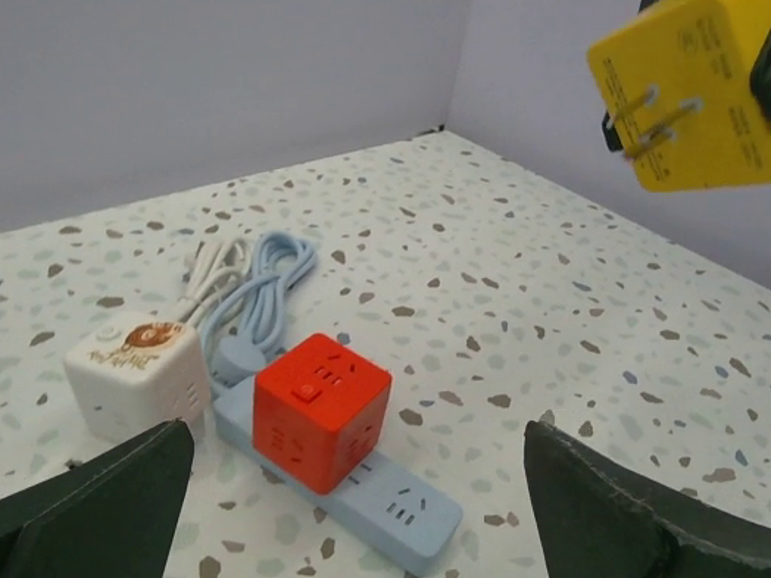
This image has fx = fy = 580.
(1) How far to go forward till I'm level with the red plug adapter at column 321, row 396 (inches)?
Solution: about 4.1 inches
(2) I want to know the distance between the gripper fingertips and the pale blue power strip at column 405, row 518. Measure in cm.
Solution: about 20.1 centimeters
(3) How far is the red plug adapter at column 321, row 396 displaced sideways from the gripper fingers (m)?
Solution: 0.027 meters to the left
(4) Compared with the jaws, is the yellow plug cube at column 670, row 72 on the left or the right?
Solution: right
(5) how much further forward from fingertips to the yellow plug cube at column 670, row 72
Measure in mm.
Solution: about 99 millimeters
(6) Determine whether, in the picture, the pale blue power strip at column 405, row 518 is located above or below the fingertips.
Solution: below
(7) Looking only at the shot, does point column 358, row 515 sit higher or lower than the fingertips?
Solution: lower
